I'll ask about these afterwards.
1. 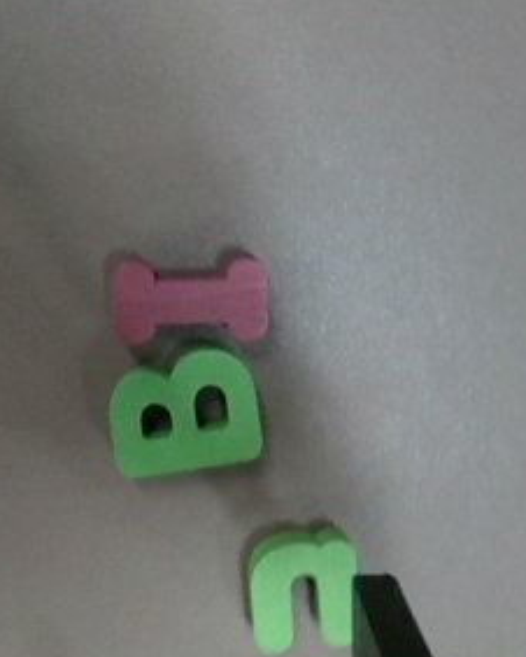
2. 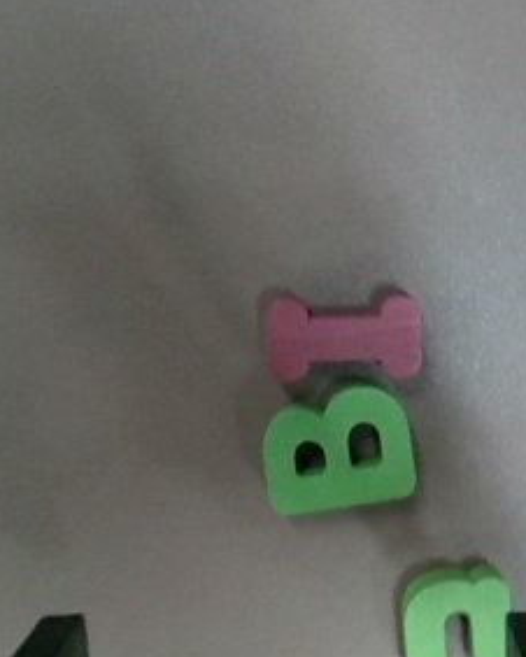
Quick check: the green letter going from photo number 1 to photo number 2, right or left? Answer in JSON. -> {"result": "right"}
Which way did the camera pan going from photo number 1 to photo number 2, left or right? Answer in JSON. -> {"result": "left"}
